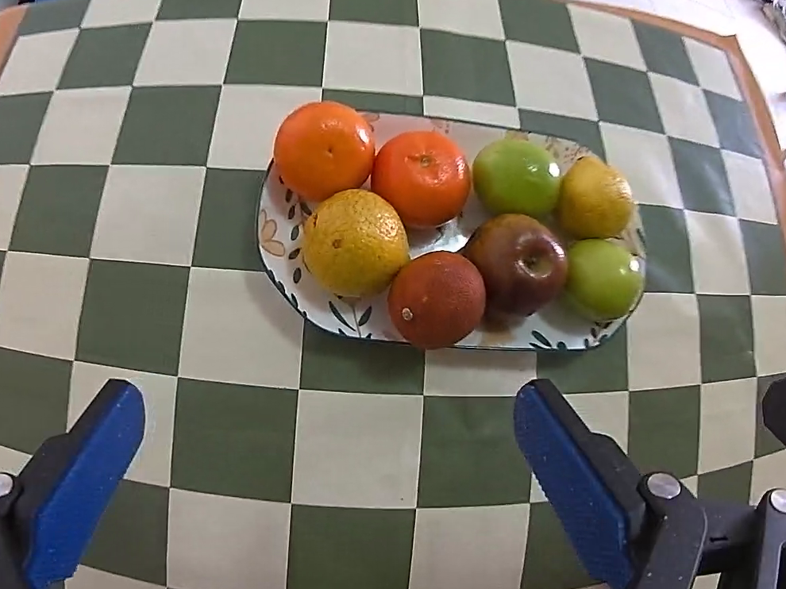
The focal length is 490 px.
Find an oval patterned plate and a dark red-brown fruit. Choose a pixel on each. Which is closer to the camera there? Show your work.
Oval patterned plate: pixel (279, 254), depth ≈ 29.7 cm
Dark red-brown fruit: pixel (435, 299), depth ≈ 24.2 cm
Comparison: 24.2 < 29.7
Closer to the camera: dark red-brown fruit
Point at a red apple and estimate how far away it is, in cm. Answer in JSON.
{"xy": [518, 263], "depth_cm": 25.4}
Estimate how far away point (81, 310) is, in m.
0.305
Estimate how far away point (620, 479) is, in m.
0.069
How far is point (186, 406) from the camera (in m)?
0.288
